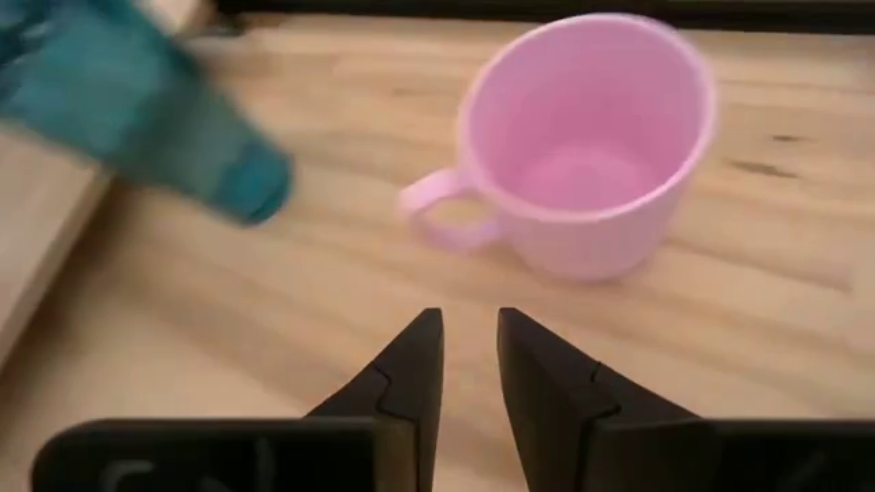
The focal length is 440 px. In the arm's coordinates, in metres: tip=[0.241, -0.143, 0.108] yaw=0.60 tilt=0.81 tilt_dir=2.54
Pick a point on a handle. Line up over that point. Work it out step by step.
Handle: at (445, 185)
Spot straight below the gripper: (541, 374)
Offset right in the picture ≈ -0.022 m
Offset up in the picture ≈ 0.066 m
Picture right, in the arm's axes = (cos(yaw), sin(yaw)) = (cos(0.60), sin(0.60)) = (0.825, 0.565)
Picture up, in the arm's axes = (-sin(yaw), cos(yaw)) = (-0.565, 0.825)
Move = offset right × picture right + offset up × picture up = -0.022 × (0.825, 0.565) + 0.066 × (-0.565, 0.825) = (-0.055, 0.042) m
Target = tip + move = (0.241, -0.143) + (-0.055, 0.042) = (0.186, -0.101) m
Length of the move = √((-0.055)² + 0.042²) = 0.069 m
Lined up to begin with (within 0.02 m)? 0.069 ≥ 0.02, so no
